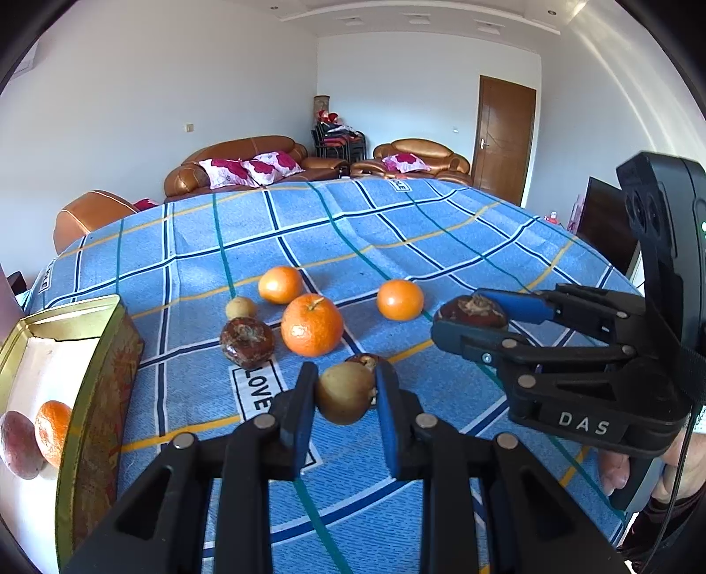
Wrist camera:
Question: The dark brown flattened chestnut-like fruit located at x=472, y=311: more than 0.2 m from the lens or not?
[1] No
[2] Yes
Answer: [1] No

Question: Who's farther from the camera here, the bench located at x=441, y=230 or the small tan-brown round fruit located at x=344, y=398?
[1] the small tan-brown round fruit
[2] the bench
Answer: [2] the bench

